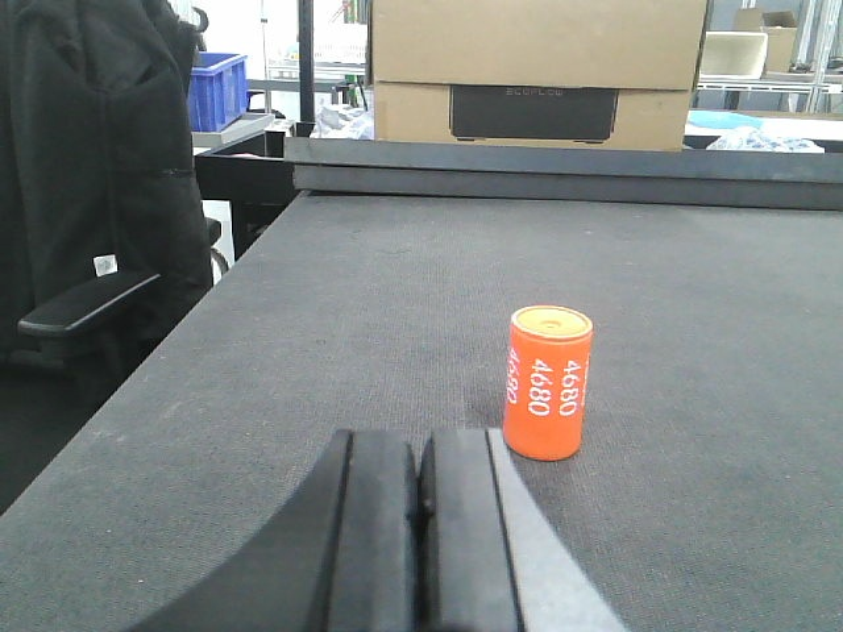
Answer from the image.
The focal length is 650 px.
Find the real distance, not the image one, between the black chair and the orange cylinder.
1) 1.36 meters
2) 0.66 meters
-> 2
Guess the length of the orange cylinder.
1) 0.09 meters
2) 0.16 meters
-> 1
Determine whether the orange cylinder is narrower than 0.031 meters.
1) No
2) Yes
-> 1
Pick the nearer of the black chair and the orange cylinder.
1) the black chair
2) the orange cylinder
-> 2
